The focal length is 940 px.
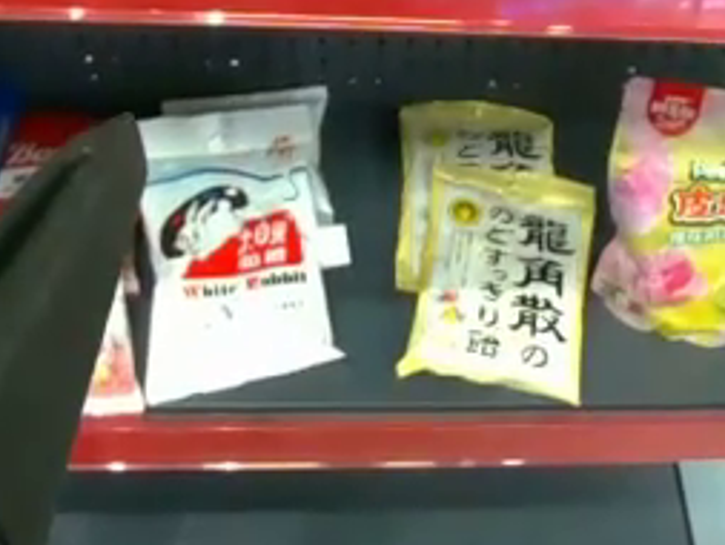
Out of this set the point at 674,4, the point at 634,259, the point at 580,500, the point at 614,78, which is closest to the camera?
the point at 674,4

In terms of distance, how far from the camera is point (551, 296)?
706mm

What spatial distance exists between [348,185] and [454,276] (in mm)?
133

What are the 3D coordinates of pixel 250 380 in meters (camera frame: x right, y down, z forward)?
(-0.078, 0.076, 0.686)

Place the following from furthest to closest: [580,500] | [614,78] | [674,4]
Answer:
[580,500] → [614,78] → [674,4]

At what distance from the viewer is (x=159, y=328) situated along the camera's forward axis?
2.262 ft

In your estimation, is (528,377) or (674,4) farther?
(528,377)

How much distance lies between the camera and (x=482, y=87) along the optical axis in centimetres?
81.5

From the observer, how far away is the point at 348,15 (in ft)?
1.12

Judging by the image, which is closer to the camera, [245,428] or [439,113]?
[245,428]

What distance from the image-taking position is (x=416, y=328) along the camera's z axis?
69.2 centimetres

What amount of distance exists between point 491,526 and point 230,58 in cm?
57.0

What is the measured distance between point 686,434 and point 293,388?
0.29 m

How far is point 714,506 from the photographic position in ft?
3.95

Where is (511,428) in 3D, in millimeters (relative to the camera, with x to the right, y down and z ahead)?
(108, 112, 683)

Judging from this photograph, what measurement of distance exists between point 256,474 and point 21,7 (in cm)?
78.7

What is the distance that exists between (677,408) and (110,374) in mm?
407

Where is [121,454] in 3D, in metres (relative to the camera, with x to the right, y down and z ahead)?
(-0.168, 0.127, 0.693)

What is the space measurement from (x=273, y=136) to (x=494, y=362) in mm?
249

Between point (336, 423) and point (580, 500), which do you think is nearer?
point (336, 423)

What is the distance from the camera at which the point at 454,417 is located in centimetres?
67.9

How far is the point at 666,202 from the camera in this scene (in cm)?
62.7

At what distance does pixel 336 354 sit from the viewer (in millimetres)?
696
